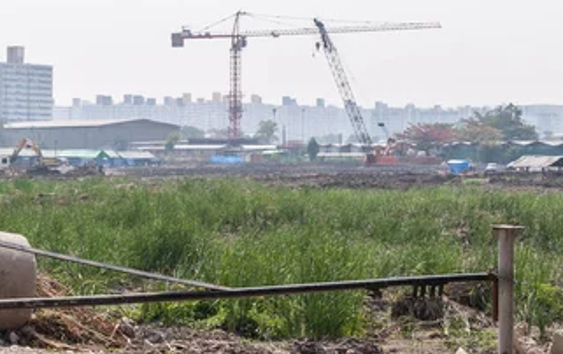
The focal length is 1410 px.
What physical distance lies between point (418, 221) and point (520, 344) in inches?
779

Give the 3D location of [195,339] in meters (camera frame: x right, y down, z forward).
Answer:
(-0.87, 1.64, 14.20)

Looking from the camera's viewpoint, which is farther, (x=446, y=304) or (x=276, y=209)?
(x=276, y=209)

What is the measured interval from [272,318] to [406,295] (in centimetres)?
350

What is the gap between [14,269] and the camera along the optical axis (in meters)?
12.9

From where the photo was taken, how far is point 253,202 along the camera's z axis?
35.8 m

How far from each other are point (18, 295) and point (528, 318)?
644cm

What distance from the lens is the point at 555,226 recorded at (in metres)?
31.2

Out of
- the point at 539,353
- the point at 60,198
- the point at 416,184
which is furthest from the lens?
the point at 416,184

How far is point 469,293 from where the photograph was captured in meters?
18.7

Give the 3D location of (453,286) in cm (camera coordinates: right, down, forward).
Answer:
(236, 150, 1932)

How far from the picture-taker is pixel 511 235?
9851mm

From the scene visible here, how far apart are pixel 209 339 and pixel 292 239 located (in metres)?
8.12

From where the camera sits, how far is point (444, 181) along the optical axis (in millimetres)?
78879

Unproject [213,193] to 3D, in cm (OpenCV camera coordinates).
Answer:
(-185, 45, 3818)

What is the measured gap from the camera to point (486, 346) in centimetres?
1520

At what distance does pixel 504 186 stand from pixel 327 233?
49350mm

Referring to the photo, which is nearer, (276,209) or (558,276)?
(558,276)

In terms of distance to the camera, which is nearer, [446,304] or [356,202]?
[446,304]

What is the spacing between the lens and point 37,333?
42.4 ft

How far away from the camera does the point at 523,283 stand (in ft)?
59.5

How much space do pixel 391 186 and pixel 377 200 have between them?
26.2m

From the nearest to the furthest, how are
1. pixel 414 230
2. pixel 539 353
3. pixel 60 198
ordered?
pixel 539 353, pixel 414 230, pixel 60 198
